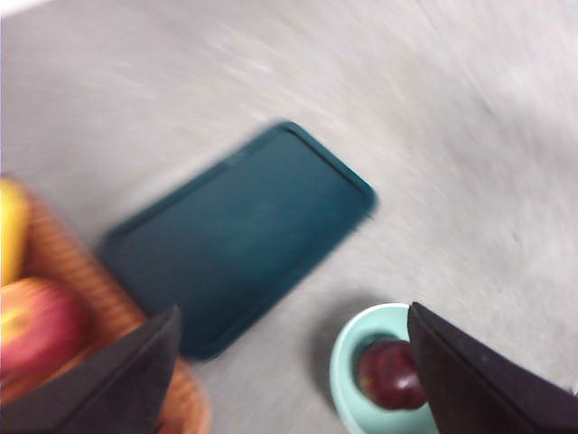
the tray overall length	267 mm
depth to the tray	425 mm
the apple camera distance	291 mm
d(the plum located at (x=391, y=376), the apple located at (x=36, y=326))	264 mm
